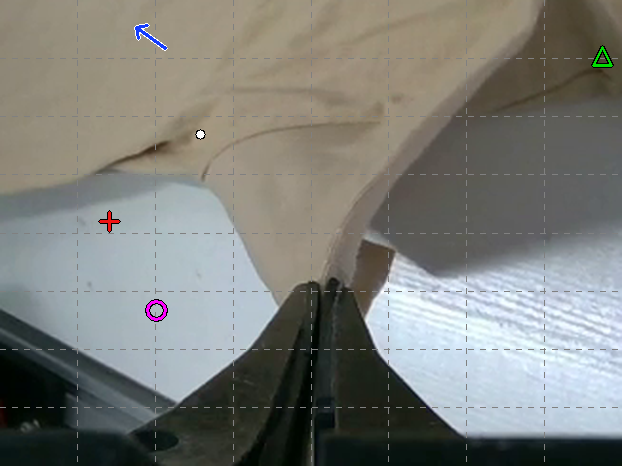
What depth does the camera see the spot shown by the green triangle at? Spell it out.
Twenty-four centimetres.
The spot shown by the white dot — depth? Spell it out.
Thirty-eight centimetres.
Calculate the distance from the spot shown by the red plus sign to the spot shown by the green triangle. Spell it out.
Thirty-two centimetres.
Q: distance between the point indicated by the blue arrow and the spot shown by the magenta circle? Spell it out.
Sixteen centimetres.
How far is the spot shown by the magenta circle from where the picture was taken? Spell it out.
Forty-four centimetres.
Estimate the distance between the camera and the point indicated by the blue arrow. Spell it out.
Forty-three centimetres.
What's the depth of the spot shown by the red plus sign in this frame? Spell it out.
Forty-seven centimetres.
